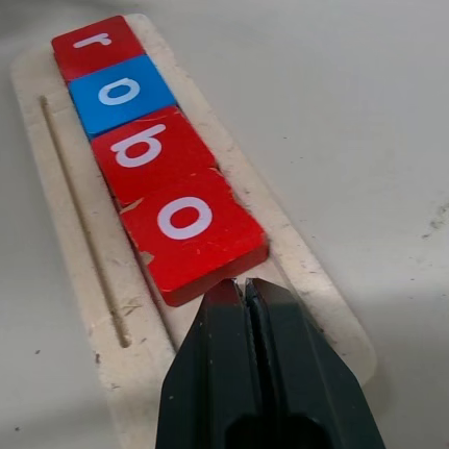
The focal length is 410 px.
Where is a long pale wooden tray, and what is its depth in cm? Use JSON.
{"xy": [136, 332], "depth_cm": 10.1}
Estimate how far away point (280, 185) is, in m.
0.12
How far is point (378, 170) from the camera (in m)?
0.12
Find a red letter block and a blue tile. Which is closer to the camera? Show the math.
Red letter block: at (194, 239), depth ~ 10.5 cm
Blue tile: at (122, 93), depth ~ 13.9 cm
Depths: 10.5 < 13.9
Answer: red letter block
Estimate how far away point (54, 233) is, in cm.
12.4
